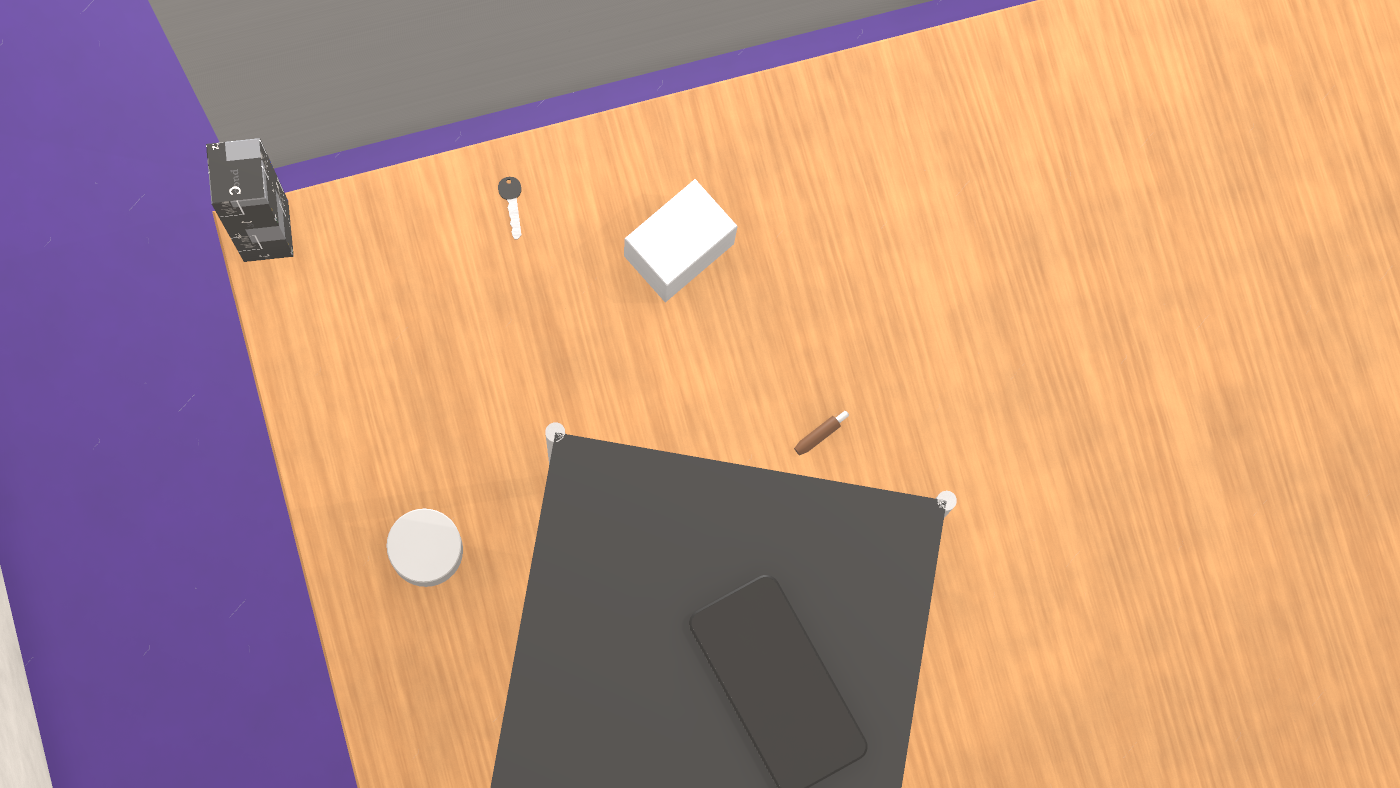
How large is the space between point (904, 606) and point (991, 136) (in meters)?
0.488

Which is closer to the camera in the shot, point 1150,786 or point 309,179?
point 1150,786

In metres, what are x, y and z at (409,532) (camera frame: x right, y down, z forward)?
(-0.226, 0.108, 2.235)

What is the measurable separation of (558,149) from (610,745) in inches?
21.76

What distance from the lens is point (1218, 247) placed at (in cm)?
233.0

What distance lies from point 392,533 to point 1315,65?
33.32 inches

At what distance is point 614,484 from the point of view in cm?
203.3

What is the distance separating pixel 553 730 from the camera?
200.1cm

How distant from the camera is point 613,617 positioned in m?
2.016

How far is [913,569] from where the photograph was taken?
2029mm

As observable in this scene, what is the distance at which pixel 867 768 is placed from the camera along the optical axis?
200.4cm

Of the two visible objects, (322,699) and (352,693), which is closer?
(352,693)

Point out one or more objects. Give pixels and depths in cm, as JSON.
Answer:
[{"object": "cylinder", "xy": [424, 547], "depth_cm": 223.3}, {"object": "key", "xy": [511, 197], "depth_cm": 231.5}]

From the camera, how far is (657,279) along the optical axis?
2259mm

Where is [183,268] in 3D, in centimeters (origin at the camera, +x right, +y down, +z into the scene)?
(-52.6, -12.8, 292.3)

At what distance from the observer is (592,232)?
7.595 feet

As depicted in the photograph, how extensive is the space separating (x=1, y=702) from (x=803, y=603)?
0.990 meters

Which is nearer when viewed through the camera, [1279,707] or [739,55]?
[1279,707]
